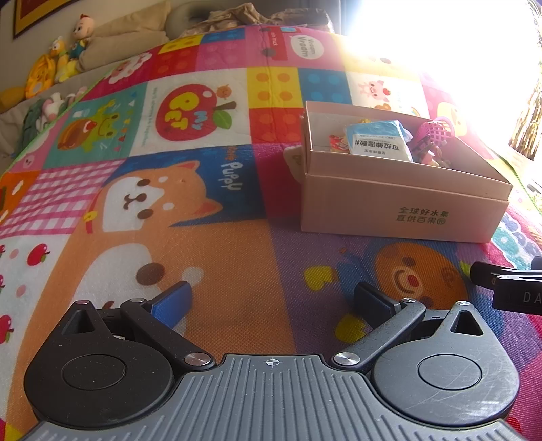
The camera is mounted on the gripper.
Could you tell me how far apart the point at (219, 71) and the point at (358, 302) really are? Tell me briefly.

Estimated: 0.467 meters.

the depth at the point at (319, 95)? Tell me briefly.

Close to 0.432 meters.

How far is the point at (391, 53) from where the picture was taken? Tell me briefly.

Depth: 0.466 meters.

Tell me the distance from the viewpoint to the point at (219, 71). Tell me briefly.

Roughly 0.419 meters.

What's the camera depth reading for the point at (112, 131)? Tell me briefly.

0.378 meters.

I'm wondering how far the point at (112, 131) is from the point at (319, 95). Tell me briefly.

Roughly 0.394 meters in a straight line.

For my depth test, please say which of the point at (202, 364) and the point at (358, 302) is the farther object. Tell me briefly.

I think the point at (358, 302).

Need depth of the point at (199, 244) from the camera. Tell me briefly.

It's about 0.194 meters away.

